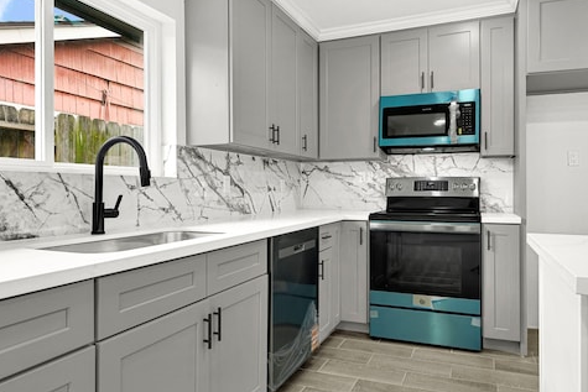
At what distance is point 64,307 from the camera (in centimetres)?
107

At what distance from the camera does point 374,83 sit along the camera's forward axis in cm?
326

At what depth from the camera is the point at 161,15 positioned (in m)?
2.27

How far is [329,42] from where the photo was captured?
11.3 feet

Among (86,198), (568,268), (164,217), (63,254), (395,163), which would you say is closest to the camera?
(568,268)

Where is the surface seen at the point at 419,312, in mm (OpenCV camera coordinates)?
(902, 833, 2783)

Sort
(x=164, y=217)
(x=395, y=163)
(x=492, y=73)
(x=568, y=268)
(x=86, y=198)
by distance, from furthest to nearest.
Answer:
(x=395, y=163)
(x=492, y=73)
(x=164, y=217)
(x=86, y=198)
(x=568, y=268)

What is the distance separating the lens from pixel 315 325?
2.54 m

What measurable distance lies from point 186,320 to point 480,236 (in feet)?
6.62

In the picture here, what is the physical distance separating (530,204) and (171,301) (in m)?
2.86

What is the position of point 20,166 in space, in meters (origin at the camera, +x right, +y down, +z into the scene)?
(-1.03, -0.11, 1.63)

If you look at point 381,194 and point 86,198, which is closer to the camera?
point 86,198

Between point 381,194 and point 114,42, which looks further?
point 381,194

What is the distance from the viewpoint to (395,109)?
3.11 meters

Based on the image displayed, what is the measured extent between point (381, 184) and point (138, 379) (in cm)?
268

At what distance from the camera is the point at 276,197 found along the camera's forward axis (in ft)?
11.3

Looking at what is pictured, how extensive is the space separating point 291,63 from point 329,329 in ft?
6.48

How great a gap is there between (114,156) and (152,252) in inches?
41.5

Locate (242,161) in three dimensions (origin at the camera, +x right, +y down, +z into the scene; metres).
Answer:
(-0.37, -0.26, 2.99)

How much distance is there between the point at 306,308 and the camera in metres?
2.41

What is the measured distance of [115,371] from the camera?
1.21 meters

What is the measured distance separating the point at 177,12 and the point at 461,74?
2042mm

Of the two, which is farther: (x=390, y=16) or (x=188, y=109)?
(x=390, y=16)
